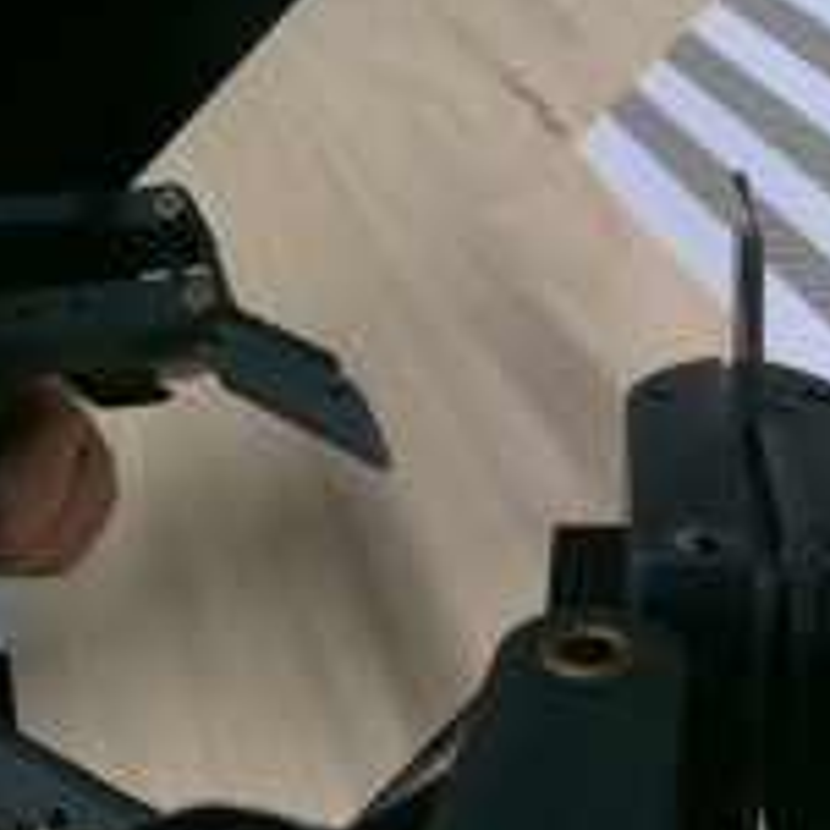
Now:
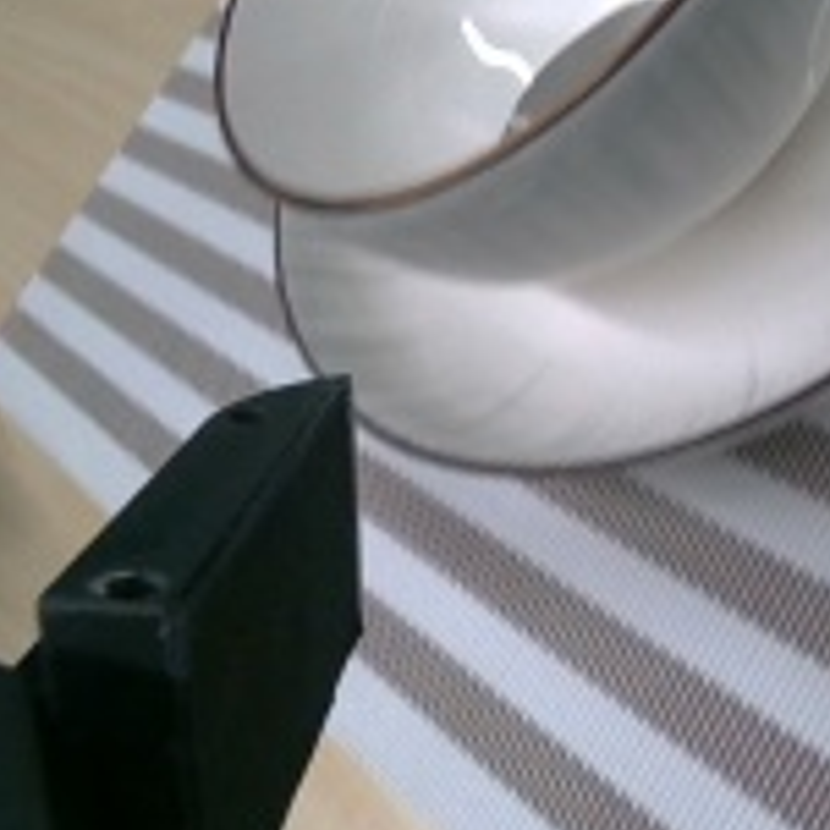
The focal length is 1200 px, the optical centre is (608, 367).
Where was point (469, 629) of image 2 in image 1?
out of view
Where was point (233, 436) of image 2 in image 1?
on the gripper
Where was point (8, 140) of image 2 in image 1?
out of view
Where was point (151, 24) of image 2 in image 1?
out of view
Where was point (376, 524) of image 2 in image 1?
out of view
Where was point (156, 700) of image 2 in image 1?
on the gripper
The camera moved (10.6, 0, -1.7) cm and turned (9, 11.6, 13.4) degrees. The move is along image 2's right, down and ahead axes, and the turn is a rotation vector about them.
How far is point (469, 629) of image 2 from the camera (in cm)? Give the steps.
In image 1: out of view, so can't triangulate
Depth ~ 22.2 cm
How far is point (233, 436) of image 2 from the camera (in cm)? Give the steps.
In image 1: it moves with the camera, so can't triangulate
Depth ~ 8.7 cm
